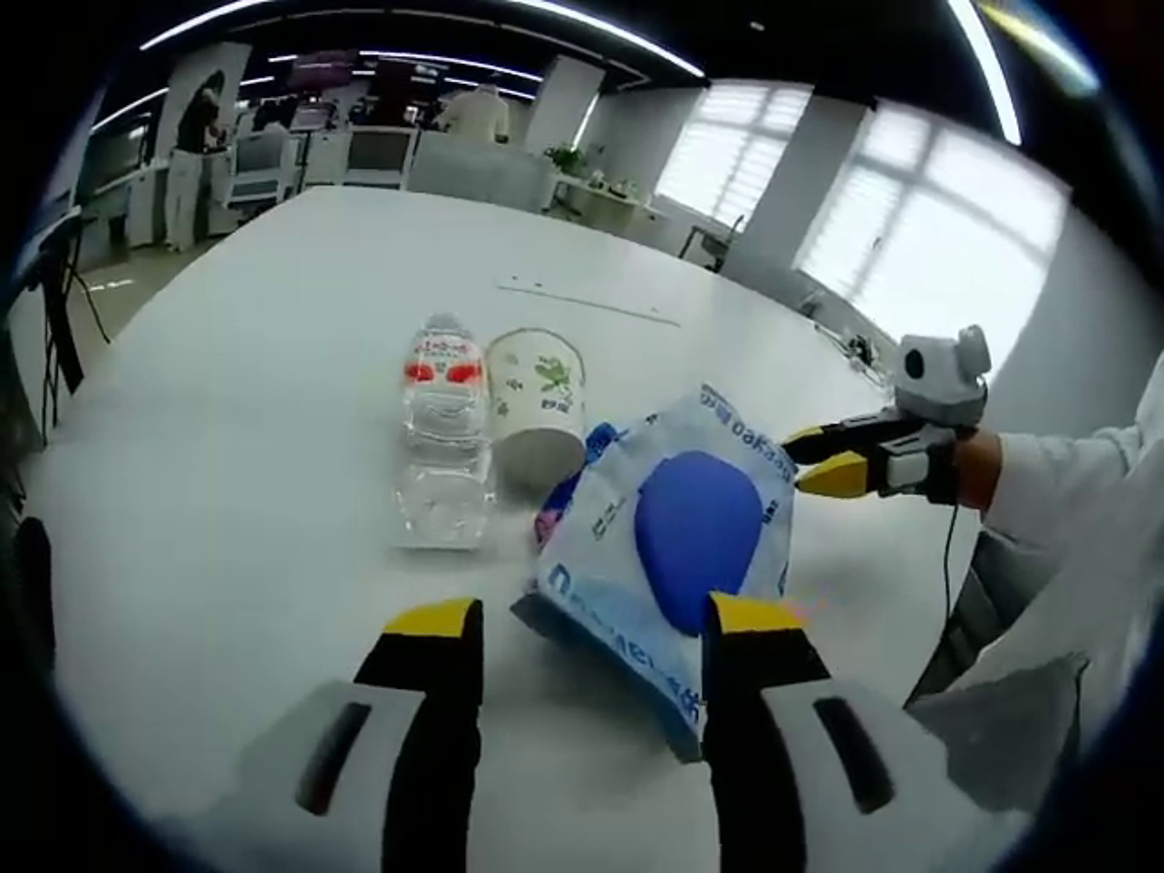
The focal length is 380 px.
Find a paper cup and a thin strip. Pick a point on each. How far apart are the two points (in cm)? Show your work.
Paper cup: pixel (537, 406), depth ≈ 20.4 cm
Thin strip: pixel (584, 302), depth ≈ 50.0 cm
Offset across the image ≈ 16.3 cm
Depth offset = 50.0 − 20.4 = 29.6 cm
Straight-line distance = √(offset across the image² + depth offset²) = √(16.3² + 29.6²) = 33.8 cm
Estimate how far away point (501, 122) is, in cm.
191.7
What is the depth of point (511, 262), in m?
0.53
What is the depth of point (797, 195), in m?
2.33
